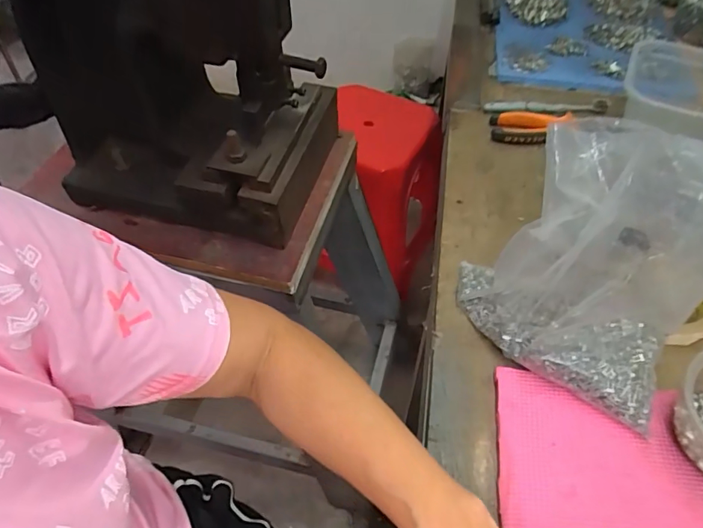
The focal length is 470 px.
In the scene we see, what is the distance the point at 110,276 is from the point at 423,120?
3.032 feet

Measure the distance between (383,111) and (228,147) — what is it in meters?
0.643

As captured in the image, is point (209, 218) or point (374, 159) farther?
point (374, 159)

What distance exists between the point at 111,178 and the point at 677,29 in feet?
3.121

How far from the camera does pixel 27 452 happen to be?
0.225 meters

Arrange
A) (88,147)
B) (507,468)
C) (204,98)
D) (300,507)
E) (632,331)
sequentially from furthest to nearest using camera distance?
(300,507) → (88,147) → (204,98) → (632,331) → (507,468)

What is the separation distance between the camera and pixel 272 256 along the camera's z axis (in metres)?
0.573

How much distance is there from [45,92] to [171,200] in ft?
0.627

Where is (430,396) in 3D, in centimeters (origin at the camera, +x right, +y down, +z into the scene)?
(7.2, 12.0, 42.4)

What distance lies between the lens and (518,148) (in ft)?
2.081

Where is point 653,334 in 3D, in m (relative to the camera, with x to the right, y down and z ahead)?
(0.275, 0.064, 0.422)

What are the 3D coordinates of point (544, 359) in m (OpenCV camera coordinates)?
(0.165, 0.081, 0.397)

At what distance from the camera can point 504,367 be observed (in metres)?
0.428

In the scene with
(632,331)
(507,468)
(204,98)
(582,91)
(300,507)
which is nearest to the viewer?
(507,468)

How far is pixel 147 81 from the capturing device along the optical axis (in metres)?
0.528

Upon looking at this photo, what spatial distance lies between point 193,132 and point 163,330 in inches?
14.53

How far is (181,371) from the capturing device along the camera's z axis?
294mm

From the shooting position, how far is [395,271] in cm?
121.8

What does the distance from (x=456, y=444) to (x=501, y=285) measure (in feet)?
0.504

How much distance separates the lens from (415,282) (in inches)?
47.29

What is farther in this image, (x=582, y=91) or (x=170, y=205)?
(x=582, y=91)

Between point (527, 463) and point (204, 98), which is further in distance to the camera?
point (204, 98)

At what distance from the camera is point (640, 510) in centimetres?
35.0
